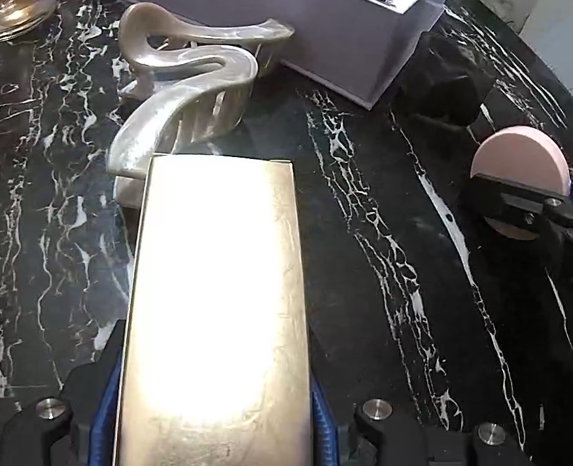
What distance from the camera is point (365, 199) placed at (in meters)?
0.173

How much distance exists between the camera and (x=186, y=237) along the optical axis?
0.102 meters

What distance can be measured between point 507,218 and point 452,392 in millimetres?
75

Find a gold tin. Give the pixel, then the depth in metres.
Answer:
(214,336), 0.090 metres

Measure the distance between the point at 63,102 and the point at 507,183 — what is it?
0.213 metres

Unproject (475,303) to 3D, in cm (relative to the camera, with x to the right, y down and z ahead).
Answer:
(8.2, 2.9, 15.8)

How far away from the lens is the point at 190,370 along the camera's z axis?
85 mm

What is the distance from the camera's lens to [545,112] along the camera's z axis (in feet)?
0.874

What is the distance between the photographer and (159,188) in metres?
0.109

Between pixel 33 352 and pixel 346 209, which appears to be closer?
pixel 33 352

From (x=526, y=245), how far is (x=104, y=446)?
7.94 inches

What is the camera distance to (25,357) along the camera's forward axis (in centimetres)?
10.8

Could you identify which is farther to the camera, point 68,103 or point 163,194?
point 68,103

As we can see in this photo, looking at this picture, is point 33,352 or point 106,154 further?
point 106,154

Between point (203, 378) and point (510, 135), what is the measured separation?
157mm

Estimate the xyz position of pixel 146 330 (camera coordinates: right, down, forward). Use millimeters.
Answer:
(-32, 23, 88)

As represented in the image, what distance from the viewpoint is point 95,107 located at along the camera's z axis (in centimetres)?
17.2

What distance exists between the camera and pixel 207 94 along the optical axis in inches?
5.62
